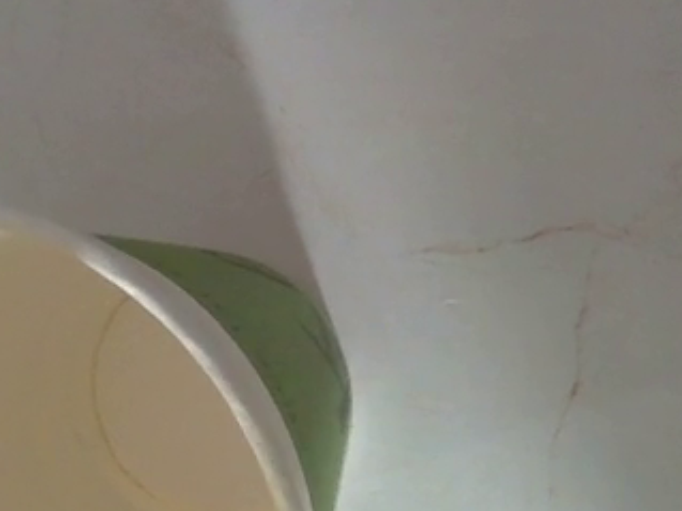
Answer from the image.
point-to-point distance the spot at pixel <541, 129>–the spot at pixel <75, 50> (m)	0.109
dist the spot at pixel <304, 169> to the spot at pixel <63, 219> (m)	0.061
the spot at pixel <193, 24> camera depth (m)	0.193
the spot at pixel <343, 452> z distance from camera (m)	0.185
the spot at pixel <63, 219> depth (m)	0.201
direct distance the spot at pixel <204, 45>–the spot at pixel <343, 452> (m)	0.097
camera-to-spot at pixel <75, 50> distance (m)	0.198
